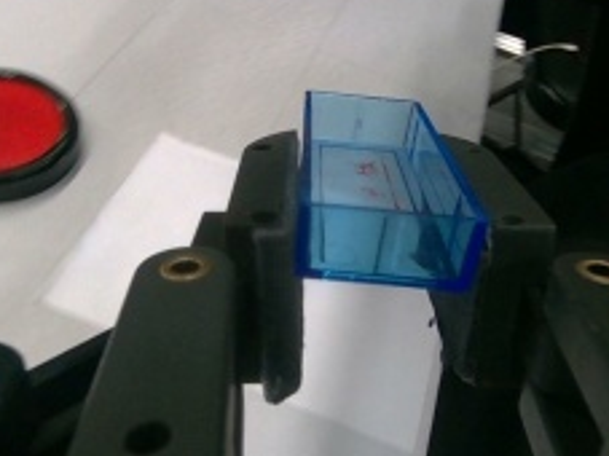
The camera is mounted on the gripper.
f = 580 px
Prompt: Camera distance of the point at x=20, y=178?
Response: 233 mm

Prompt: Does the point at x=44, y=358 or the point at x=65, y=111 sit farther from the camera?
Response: the point at x=65, y=111

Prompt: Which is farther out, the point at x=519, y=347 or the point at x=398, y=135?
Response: the point at x=398, y=135

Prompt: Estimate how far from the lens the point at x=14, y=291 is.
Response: 217 mm

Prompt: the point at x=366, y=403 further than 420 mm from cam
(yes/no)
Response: no

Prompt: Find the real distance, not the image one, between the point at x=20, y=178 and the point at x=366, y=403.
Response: 162 mm

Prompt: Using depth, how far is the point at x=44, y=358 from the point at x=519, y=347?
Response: 171 mm

